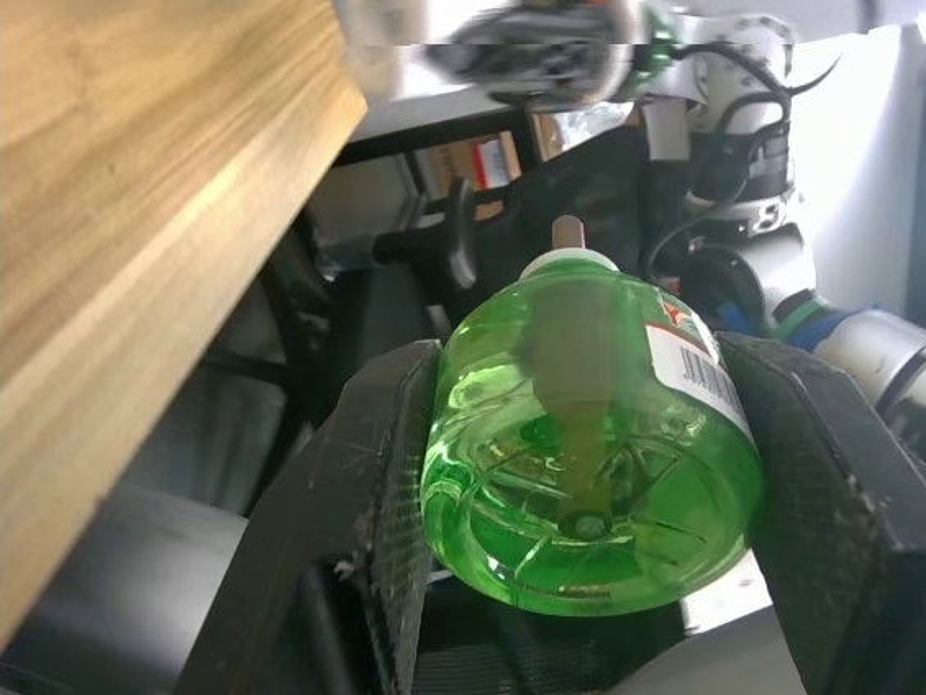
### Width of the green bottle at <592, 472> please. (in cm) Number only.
4.0

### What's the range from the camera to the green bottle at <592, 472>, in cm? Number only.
7.7

